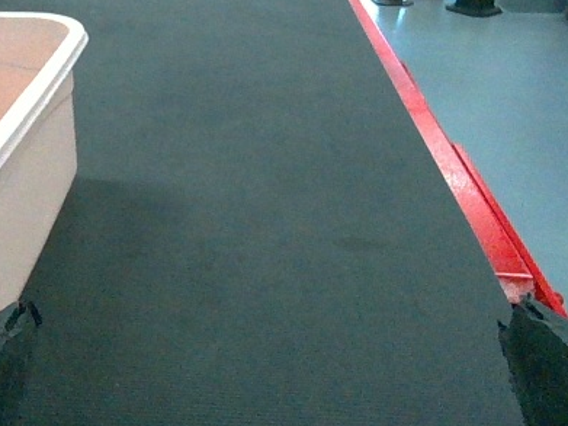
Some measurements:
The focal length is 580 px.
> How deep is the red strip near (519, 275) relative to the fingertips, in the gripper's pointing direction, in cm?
Roughly 28.1 centimetres
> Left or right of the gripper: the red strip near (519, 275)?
Right
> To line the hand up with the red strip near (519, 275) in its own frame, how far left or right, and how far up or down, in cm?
Right by 22.1 centimetres; down by 21.3 centimetres
